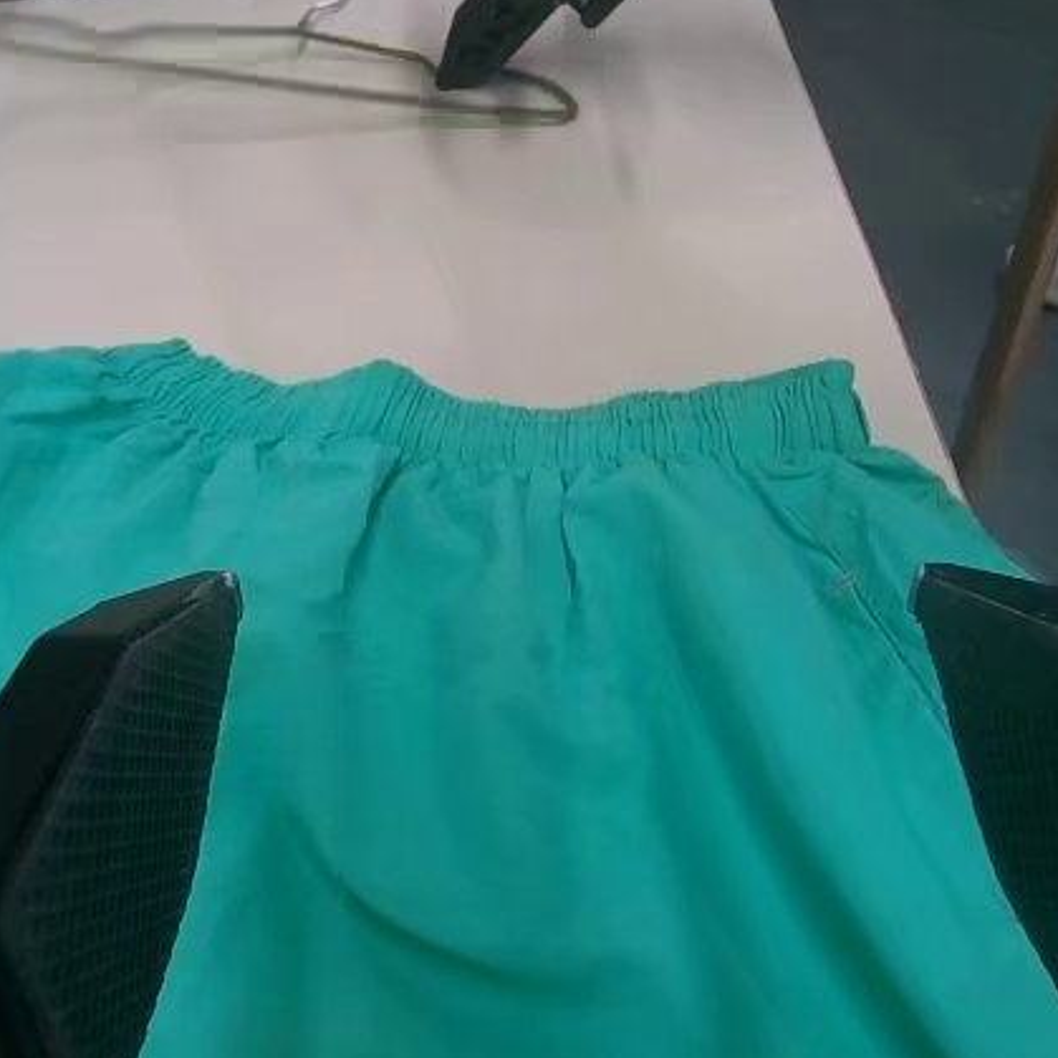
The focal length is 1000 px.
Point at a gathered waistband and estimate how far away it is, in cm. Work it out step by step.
Location: (789, 412)
Opposite edges: (148, 397), (863, 418)
Span in pixels = √((863 - 148)² + (418 - 397)²) = 715 px
True span ≈ 19.9 cm
Distance = focal length × true span / span in pixels = 1000 × 19.9 / 715 = 27.8 cm
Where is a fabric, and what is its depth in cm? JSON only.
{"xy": [592, 821], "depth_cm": 20.3}
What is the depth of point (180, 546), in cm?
25.9
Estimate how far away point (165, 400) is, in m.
0.290
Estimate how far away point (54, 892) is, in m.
0.063
